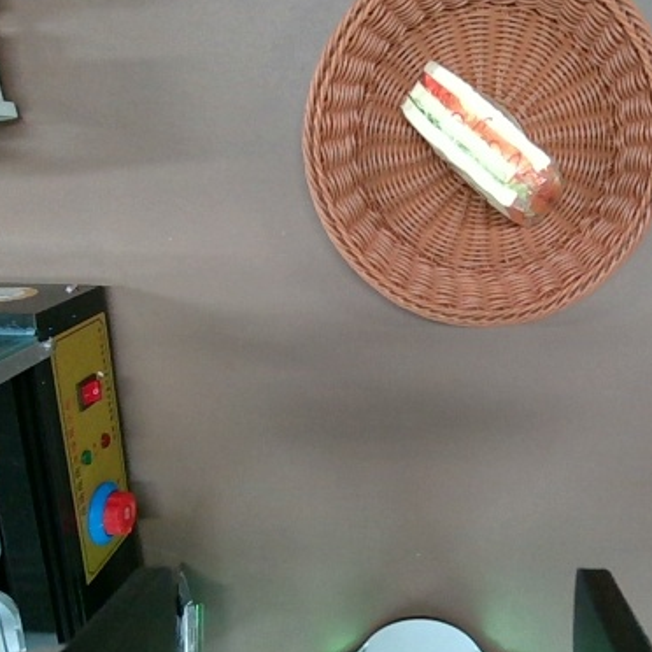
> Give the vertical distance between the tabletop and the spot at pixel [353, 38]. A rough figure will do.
Roughly 49 mm.
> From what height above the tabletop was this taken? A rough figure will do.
Roughly 621 mm.
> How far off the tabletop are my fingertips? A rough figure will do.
Roughly 482 mm.
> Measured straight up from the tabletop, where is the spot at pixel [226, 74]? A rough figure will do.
Roughly 0 mm.
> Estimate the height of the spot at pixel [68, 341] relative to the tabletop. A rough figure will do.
Roughly 84 mm.
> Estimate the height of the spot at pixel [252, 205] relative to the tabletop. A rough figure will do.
Roughly 0 mm.
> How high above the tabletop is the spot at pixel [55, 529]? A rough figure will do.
Roughly 125 mm.
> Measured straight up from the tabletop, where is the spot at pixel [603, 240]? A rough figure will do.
Roughly 39 mm.
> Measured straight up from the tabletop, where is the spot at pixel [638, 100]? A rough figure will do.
Roughly 41 mm.
